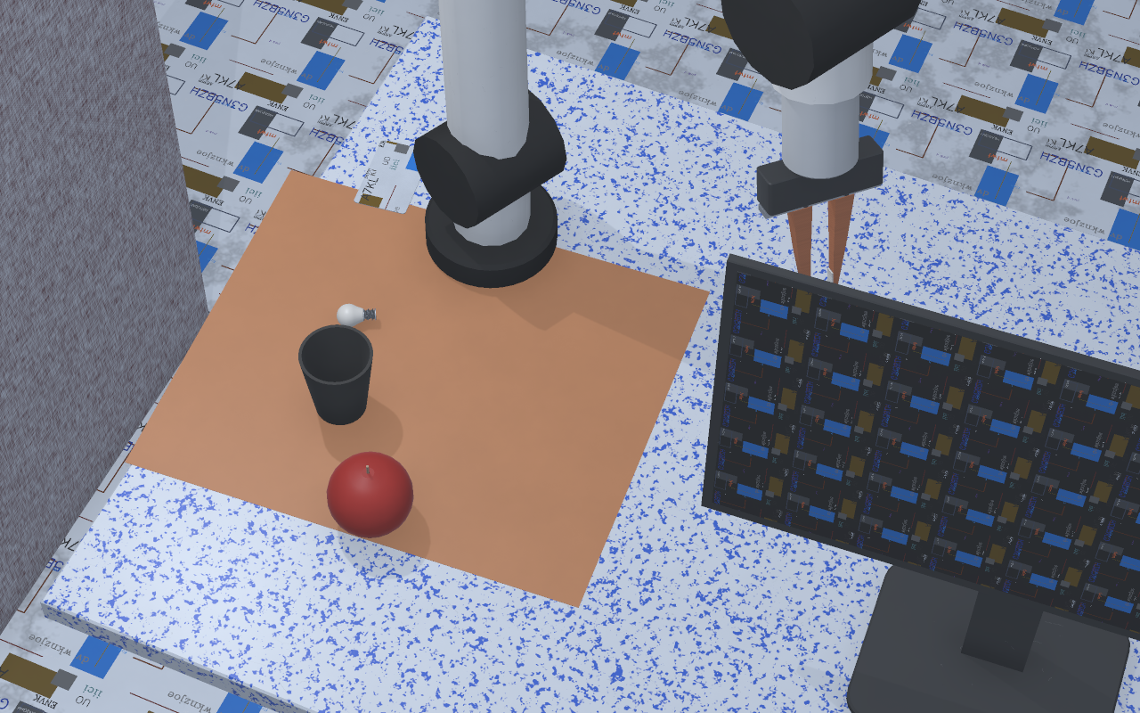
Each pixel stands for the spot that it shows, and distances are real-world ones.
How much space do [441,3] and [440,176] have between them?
0.681 feet

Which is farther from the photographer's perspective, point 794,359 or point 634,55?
point 634,55

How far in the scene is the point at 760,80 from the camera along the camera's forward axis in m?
3.497

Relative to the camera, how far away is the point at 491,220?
2.290 m

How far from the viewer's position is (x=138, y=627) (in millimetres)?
2107

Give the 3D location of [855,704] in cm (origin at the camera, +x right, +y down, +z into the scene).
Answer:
(24.3, 29.7, 206.0)

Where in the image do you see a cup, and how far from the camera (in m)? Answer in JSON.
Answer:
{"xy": [337, 372], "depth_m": 2.247}

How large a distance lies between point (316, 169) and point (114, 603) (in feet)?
4.441

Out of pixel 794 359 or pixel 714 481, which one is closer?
pixel 794 359

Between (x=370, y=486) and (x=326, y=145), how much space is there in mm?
1373

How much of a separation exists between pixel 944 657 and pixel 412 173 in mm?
732

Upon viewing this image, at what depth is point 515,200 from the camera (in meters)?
2.265

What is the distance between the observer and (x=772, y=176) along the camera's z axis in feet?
5.956

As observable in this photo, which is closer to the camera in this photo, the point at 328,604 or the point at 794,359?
the point at 794,359

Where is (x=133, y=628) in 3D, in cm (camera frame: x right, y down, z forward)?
(-38.1, 23.7, 210.6)

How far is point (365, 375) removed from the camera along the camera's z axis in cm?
218.3

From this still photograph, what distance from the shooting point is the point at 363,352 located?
7.255ft

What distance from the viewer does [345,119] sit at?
3442mm

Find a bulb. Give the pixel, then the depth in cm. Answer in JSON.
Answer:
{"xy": [354, 315], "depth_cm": 228.8}
